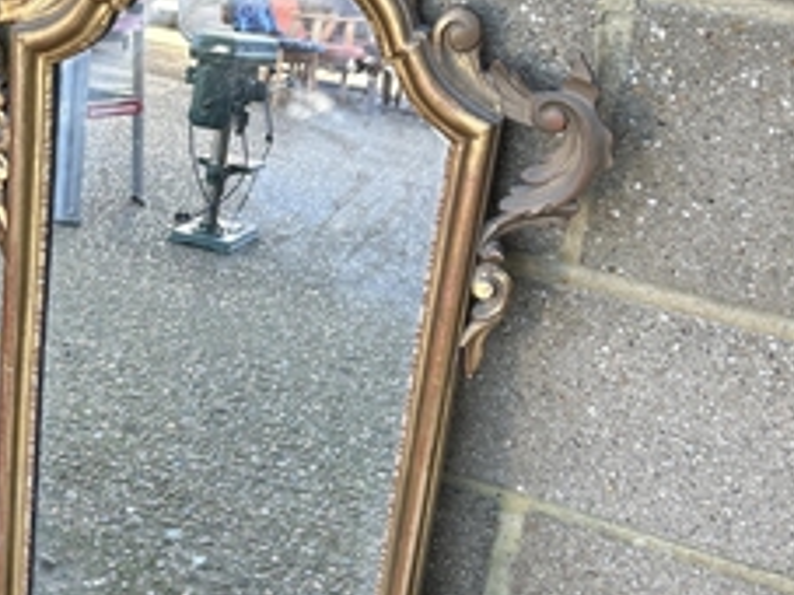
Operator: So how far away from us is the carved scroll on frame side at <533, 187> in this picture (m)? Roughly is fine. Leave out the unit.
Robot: 1.2
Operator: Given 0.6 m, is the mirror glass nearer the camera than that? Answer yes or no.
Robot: no
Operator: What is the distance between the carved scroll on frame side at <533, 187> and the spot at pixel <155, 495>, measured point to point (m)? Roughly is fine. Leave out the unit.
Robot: 0.4
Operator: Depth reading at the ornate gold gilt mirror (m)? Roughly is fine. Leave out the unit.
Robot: 1.3
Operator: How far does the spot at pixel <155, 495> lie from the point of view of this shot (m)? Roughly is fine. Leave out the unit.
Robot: 1.4
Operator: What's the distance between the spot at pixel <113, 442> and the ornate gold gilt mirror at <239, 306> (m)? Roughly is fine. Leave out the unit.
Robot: 0.2
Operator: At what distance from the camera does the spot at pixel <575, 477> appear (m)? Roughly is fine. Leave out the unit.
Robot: 1.3
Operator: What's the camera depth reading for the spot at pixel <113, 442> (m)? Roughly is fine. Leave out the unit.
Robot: 1.4
